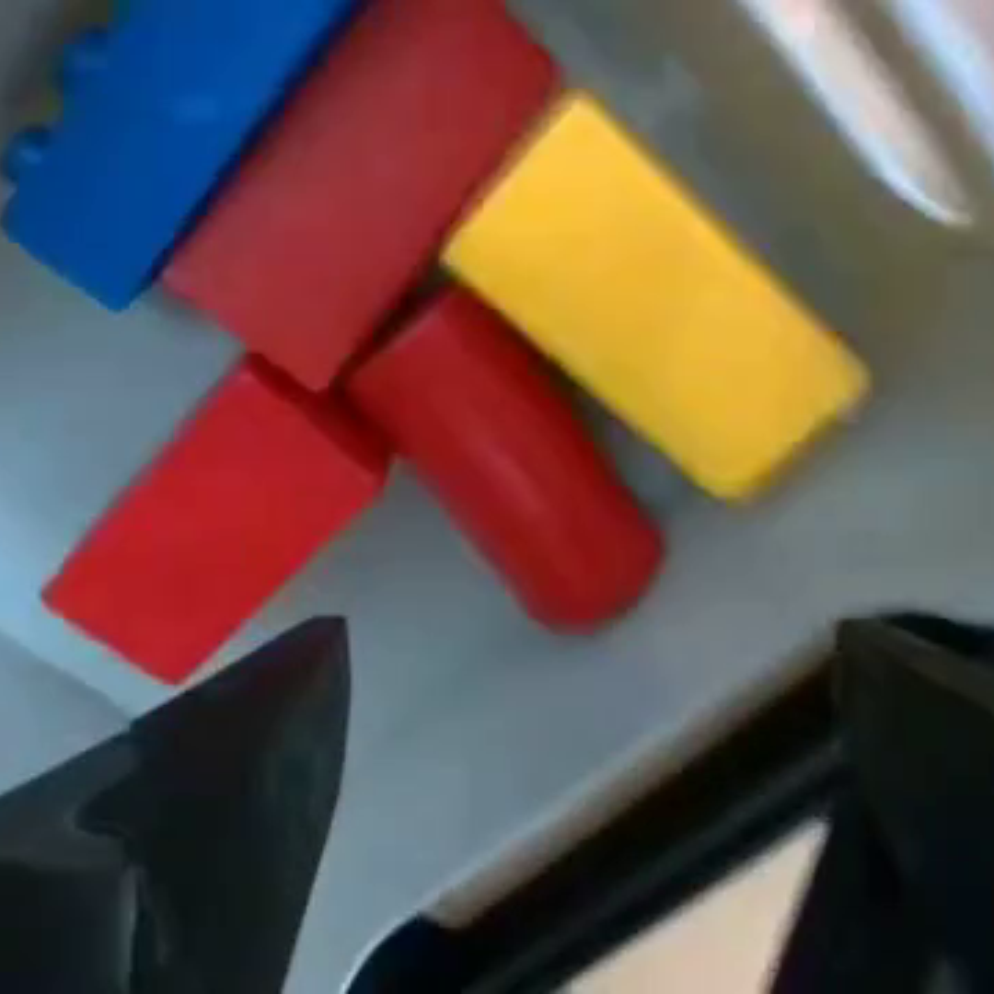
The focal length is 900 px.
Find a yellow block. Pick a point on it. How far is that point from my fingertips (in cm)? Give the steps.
Where the fingertips would meet: pixel (609, 655), depth ≈ 10.9 cm
Yellow block: pixel (589, 247), depth ≈ 13.6 cm
Forward = object depth − fingertip depth = 13.6 − 10.9 = 2.7 cm
Right of the fingertips ≈ 0.0 cm
Down from the fingertips ≈ -5.8 cm
Straight-line distance = √(forward² + right² + down²) = √(2.7² + 0.0² + (-5.8)²) = 6.4 cm
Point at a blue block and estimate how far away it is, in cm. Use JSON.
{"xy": [183, 78], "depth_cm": 13.0}
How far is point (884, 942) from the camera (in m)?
0.11
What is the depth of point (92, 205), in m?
0.14
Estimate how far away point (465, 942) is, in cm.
23.6
